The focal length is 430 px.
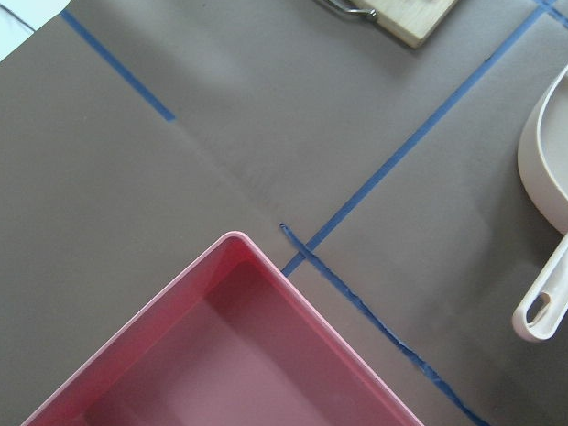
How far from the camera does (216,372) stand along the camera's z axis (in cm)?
41.4

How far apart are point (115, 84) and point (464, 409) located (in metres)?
0.497

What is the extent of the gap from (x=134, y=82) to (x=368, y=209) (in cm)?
29.4

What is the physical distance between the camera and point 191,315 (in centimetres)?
42.5

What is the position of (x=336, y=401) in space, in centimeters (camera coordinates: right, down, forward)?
(5.0, 18.1, 40.7)

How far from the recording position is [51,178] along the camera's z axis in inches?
17.98

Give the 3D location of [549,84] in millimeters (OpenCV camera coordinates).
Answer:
(296, -143, 474)

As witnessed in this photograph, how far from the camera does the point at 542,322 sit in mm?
351

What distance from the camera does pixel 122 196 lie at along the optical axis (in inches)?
17.81

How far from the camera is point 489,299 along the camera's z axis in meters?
0.428

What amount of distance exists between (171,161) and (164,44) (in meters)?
0.140

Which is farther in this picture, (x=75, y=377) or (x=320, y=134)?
(x=320, y=134)

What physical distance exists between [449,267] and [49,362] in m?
0.411

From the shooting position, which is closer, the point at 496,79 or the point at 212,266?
the point at 212,266

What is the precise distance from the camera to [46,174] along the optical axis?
0.458 meters

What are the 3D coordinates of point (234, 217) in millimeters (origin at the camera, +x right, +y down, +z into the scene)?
(-52, 5, 447)

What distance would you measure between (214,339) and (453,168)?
1.002 feet

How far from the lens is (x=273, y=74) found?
0.478m

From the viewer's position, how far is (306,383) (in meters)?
0.410

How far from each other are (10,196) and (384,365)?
1.396 feet

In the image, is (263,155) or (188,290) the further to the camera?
(263,155)

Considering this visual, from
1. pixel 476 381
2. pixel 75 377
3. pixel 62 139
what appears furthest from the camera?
pixel 62 139

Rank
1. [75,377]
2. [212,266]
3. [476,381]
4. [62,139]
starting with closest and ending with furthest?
[75,377] < [212,266] < [476,381] < [62,139]
